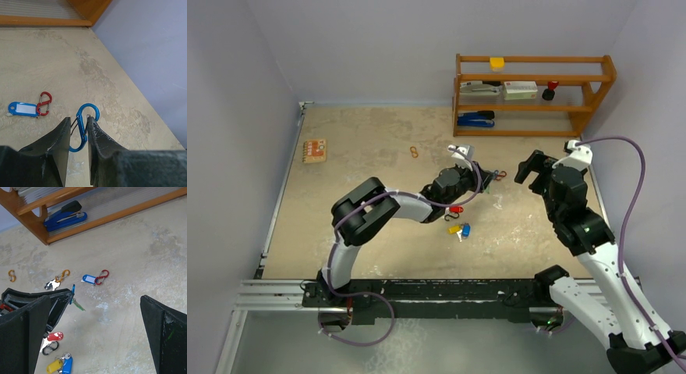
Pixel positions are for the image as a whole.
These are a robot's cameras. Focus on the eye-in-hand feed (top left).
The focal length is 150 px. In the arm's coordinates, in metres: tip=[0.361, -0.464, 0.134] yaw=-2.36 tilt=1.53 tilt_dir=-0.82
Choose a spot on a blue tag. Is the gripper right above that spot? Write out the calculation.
Blue tag: pixel (22, 109)
Spot straight below the gripper: (38, 154)
Gap right in the image ≈ -0.041 m
Gap up in the image ≈ 0.060 m
Image right, in the arm's axes = (cos(yaw), sin(yaw)) = (cos(-2.36), sin(-2.36)) = (-0.710, -0.704)
Image up, in the arm's axes = (-sin(yaw), cos(yaw)) = (0.704, -0.710)
Move = gap right × image right + gap up × image up = -0.041 × (-0.710, -0.704) + 0.060 × (0.704, -0.710) = (0.071, -0.014) m
Target = tip + move = (0.361, -0.464) + (0.071, -0.014) = (0.432, -0.478) m
Length of the move = √(0.071² + (-0.014)²) = 0.072 m
Lined up (within 0.02 m)? 0.072 ≥ 0.02, so no
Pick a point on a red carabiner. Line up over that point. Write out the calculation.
Red carabiner: pixel (44, 103)
Spot straight below the gripper: (38, 154)
Gap right in the image ≈ -0.010 m, ignoring height (the point only appears right of the landing spot because of the viewpoint)
Gap up in the image ≈ 0.083 m
Image right, in the arm's axes = (cos(yaw), sin(yaw)) = (cos(-2.36), sin(-2.36)) = (-0.710, -0.704)
Image up, in the arm's axes = (-sin(yaw), cos(yaw)) = (0.704, -0.710)
Move = gap right × image right + gap up × image up = -0.010 × (-0.710, -0.704) + 0.083 × (0.704, -0.710) = (0.066, -0.052) m
Target = tip + move = (0.361, -0.464) + (0.066, -0.052) = (0.427, -0.516) m
Length of the move = √(0.066² + (-0.052)²) = 0.084 m
Lined up before moving (within 0.02 m)? 0.084 ≥ 0.02, so no
